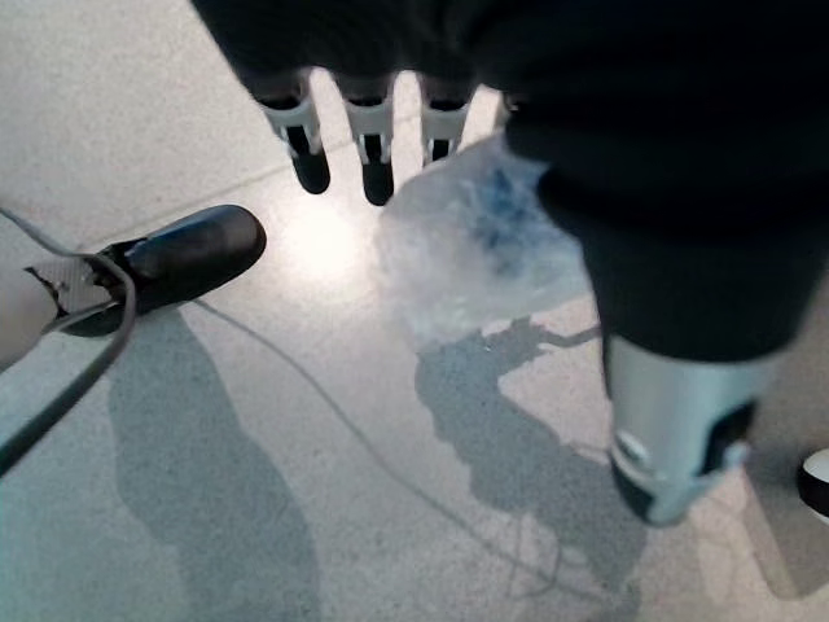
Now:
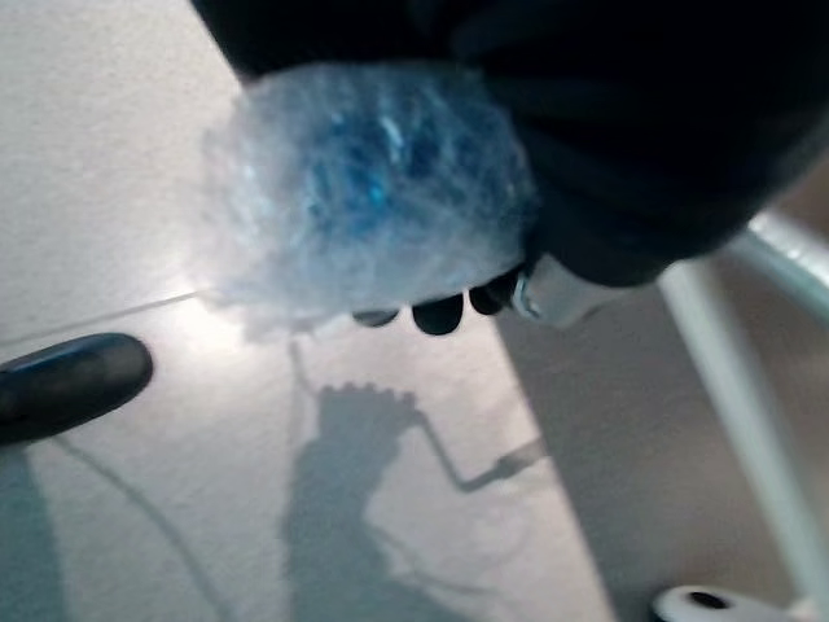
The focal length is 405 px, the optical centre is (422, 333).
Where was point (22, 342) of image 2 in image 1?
[155, 221]
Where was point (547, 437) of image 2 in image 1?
hidden
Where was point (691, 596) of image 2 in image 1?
out of view
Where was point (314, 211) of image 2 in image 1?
moved
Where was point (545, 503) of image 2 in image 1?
hidden
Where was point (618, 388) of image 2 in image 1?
hidden
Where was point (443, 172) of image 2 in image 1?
moved
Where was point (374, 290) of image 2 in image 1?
moved
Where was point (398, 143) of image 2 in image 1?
moved
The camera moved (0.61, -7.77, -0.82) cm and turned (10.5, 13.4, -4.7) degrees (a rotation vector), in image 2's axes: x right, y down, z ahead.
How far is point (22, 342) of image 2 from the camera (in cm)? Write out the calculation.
Match in image 1: (155, 221)
Lens distortion: small
Corrected for the turn = (155, 221) rotated by (-10.5, -13.4, 4.7) degrees = (18, 254)
Parallax in y = 254 - 342 = -88 px
Pixels from centre = 254 - 333 = -79 px
Depth = (focal length · move down - pixels from centre · move ahead) / parallax = (405 · (-7.77) - (-79) · (-0.82)) / (-88) = (-3146.85 - 64.78) / (-88) = -3211.63 / (-88) = 36.5 cm
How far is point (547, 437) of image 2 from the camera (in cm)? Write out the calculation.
Match in image 1: hidden, so can't triangulate
Depth by eye ≈ 53.0 cm
